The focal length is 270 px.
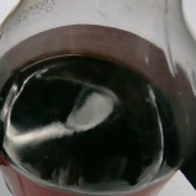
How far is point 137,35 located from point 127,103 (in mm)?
16

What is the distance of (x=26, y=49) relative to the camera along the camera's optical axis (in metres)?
0.067

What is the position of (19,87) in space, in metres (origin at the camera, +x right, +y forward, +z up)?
(-0.020, 0.066, 0.003)

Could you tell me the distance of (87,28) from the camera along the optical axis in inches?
2.53

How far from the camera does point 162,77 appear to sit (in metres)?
0.068

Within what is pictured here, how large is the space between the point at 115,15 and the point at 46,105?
0.026 meters

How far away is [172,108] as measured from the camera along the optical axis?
7.1 cm

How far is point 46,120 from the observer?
0.064 metres

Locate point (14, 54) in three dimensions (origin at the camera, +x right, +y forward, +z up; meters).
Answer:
(-0.022, 0.068, 0.011)

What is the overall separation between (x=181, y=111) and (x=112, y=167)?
0.024m

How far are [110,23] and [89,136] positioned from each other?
27 millimetres

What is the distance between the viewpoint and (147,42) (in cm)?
6.6

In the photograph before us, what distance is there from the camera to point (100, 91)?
0.064m

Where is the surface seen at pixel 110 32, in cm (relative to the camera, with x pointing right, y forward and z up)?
(0.3, 6.4, 1.5)

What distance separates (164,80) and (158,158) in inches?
0.77

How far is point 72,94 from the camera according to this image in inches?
2.53

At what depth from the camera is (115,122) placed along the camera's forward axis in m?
0.065
